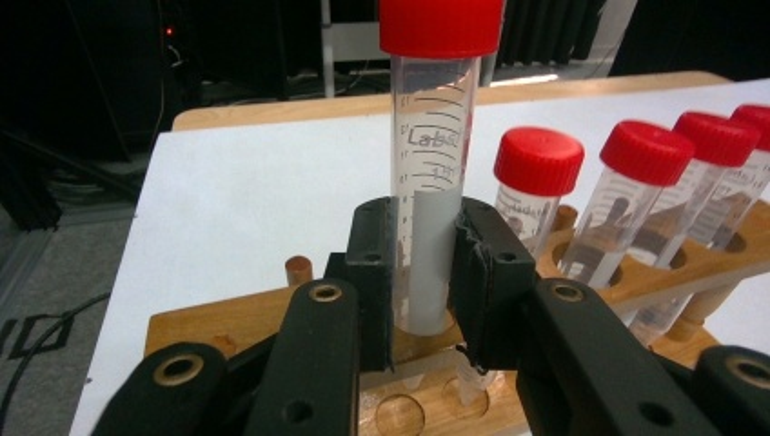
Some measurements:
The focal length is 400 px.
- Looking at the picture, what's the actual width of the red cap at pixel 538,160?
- 2.0 centimeters
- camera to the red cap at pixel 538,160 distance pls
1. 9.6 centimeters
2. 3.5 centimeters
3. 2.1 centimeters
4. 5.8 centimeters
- 1.
